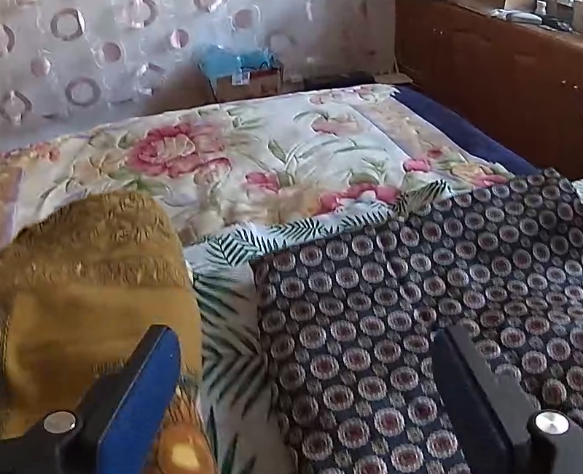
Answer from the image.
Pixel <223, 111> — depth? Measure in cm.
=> approx. 131.8 cm
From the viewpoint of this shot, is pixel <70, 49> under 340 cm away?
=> yep
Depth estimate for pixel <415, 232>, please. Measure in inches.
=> approx. 13.0 in
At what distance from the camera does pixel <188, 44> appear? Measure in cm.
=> approx. 180.3 cm
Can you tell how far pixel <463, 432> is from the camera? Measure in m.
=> approx. 0.086 m
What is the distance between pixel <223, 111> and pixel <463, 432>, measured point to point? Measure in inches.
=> approx. 52.1 in
